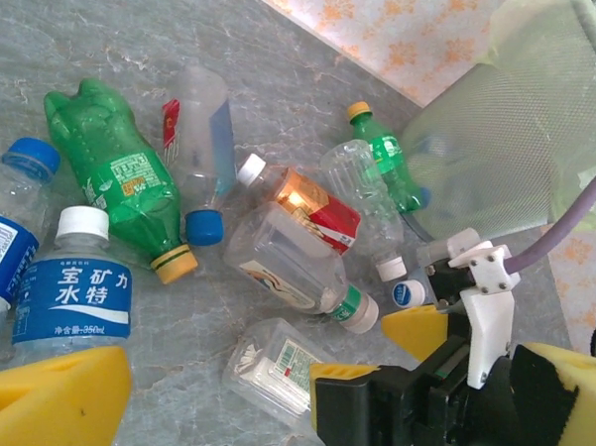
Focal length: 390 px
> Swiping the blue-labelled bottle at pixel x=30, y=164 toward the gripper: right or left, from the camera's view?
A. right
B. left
A
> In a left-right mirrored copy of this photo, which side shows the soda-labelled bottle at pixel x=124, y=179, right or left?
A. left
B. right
B
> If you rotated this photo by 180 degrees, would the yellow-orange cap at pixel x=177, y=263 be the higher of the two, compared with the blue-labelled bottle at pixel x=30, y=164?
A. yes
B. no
A
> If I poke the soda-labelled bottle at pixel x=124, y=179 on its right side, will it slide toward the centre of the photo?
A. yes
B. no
B
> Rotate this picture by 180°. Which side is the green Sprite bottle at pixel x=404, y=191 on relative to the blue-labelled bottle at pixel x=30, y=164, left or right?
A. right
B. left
B
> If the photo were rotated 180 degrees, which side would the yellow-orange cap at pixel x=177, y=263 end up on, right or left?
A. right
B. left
A
